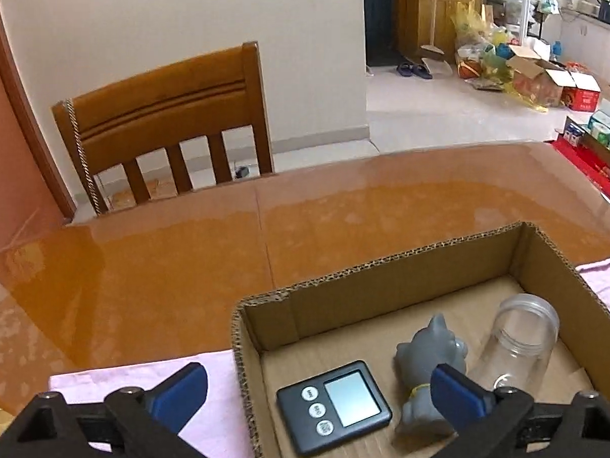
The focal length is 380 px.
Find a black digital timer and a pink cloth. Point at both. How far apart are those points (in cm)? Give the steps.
Black digital timer: at (339, 405), depth ≈ 24.7 cm
Pink cloth: at (218, 430), depth ≈ 25.9 cm
Difference in the image plane ≈ 9.3 cm
Depth difference = 25.9 − 24.7 = 1.2 cm
Total distance = √(difference in the image plane² + depth difference²) = √(9.3² + 1.2²) = 9.4 cm
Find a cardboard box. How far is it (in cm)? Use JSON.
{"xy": [291, 334], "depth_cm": 28.6}
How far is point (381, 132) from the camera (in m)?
2.110
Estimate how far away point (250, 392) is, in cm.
21.2
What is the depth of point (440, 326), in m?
0.232
